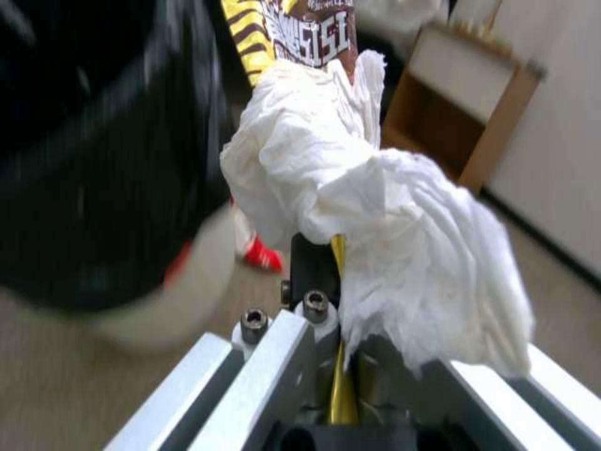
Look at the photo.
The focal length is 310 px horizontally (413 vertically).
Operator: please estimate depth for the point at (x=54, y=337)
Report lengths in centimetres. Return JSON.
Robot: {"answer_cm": 39.8}
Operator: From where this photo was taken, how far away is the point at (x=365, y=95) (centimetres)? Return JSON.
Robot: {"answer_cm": 13.4}
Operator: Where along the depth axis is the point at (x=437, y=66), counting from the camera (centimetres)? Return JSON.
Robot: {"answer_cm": 115.0}
